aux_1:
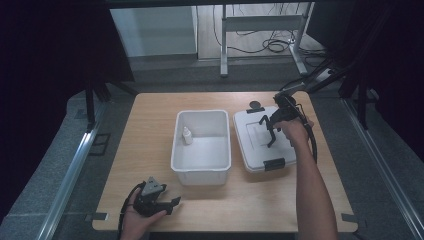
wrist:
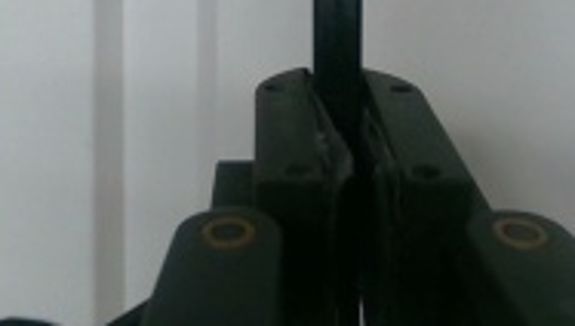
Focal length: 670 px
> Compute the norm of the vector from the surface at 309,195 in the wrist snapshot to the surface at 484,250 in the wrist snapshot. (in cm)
2.0 cm
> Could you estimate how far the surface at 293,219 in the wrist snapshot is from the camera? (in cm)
7.9 cm
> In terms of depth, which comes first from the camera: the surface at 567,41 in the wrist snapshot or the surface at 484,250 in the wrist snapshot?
the surface at 484,250 in the wrist snapshot
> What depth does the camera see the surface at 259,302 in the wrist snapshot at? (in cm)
6.3 cm
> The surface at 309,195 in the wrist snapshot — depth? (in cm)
7.8 cm
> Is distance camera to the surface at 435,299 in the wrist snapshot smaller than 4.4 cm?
no
